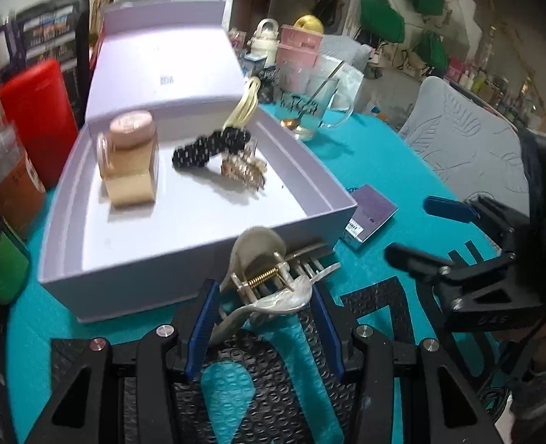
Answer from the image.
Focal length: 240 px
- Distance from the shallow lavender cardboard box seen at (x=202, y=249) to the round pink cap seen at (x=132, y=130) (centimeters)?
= 15.6
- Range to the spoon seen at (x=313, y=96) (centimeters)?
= 28.7
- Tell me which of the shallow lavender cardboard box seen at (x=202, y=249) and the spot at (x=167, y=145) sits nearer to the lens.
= shallow lavender cardboard box seen at (x=202, y=249)
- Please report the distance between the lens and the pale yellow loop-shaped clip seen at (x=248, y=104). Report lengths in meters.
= 0.260
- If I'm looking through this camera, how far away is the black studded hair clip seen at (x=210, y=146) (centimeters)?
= 21.3
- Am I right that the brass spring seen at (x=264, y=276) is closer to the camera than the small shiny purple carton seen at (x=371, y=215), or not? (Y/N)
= Y
